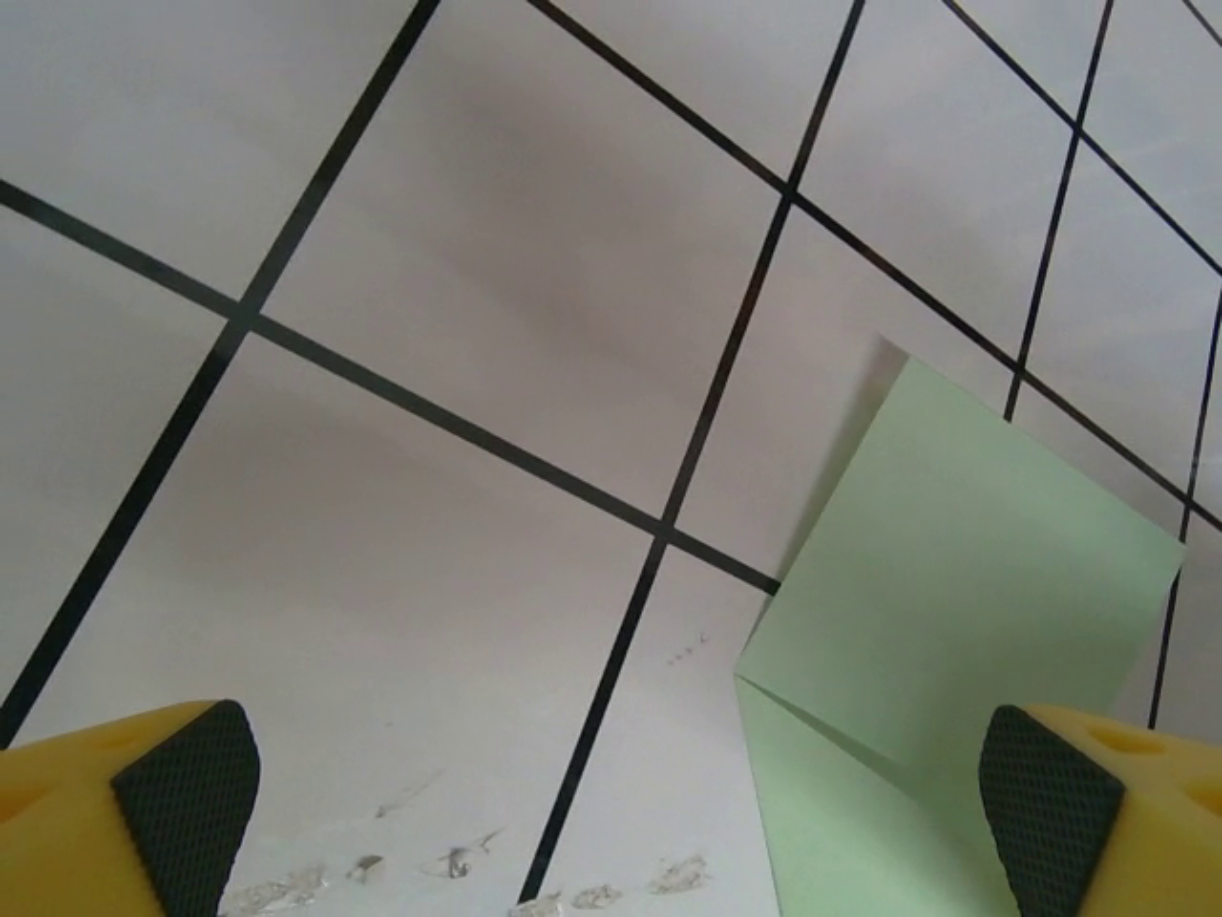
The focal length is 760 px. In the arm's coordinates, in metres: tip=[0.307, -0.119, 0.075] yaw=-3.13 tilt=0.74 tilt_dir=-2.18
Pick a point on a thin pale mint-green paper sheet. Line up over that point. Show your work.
Thin pale mint-green paper sheet: at (969, 577)
Going straight down, the gripper lands at: (459, 667)
Gap right in the image ≈ 0.151 m
Gap up in the image ≈ 0.016 m
Image right, in the arm's axes = (cos(yaw), sin(yaw)) = (cos(-3.13), sin(-3.13)) = (-1.000, -0.012)
Image up, in the arm's axes = (-sin(yaw), cos(yaw)) = (0.012, -1.000)
Move = gap right * image right + gap up * image up = 0.151 * (-1.000, -0.012) + 0.016 * (0.012, -1.000) = (-0.151, -0.018) m
New position = tip + move = (0.307, -0.119) + (-0.151, -0.018) = (0.156, -0.137) m
Length of the move = sqrt((-0.151)^2 + (-0.018)^2) = 0.152 m
Lined up to begin with (within 0.02 m)? 0.152 >= 0.02, so no
